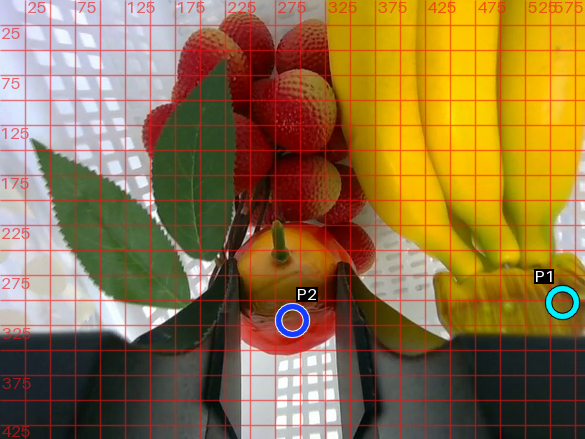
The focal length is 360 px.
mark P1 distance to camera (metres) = 0.135
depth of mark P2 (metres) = 0.131
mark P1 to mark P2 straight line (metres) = 0.103
